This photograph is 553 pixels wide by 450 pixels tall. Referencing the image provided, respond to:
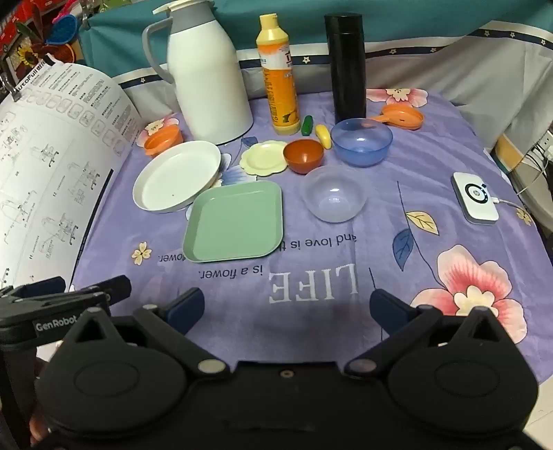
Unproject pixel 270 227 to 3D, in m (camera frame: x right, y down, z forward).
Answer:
(-0.021, -0.002, 0.351)

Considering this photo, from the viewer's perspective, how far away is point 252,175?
1.403 ft

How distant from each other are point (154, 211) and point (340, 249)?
0.316 m

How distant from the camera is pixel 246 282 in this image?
306 millimetres

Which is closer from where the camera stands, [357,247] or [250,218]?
[357,247]

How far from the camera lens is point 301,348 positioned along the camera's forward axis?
24.9cm

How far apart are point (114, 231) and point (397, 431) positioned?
503 millimetres

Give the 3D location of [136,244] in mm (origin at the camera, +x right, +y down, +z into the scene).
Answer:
(-249, 26, 374)

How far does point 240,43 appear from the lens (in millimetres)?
445

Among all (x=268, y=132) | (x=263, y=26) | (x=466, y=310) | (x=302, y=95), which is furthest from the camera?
(x=302, y=95)

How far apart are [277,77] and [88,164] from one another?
449mm

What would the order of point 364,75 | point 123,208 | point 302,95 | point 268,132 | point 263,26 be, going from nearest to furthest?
1. point 263,26
2. point 364,75
3. point 123,208
4. point 268,132
5. point 302,95

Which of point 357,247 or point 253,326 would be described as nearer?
point 253,326

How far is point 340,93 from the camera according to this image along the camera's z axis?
424 mm

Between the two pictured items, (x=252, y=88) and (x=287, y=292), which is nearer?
(x=287, y=292)

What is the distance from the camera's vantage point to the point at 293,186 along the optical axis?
1.305ft

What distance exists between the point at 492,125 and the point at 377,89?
1.063 ft

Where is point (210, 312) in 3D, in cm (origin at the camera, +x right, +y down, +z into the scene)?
(-9.1, 10.0, 28.8)

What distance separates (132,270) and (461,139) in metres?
0.659

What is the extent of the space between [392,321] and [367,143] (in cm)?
39.9

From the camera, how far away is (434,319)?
0.241 feet

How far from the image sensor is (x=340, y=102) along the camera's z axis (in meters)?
0.438

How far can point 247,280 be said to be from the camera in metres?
0.307
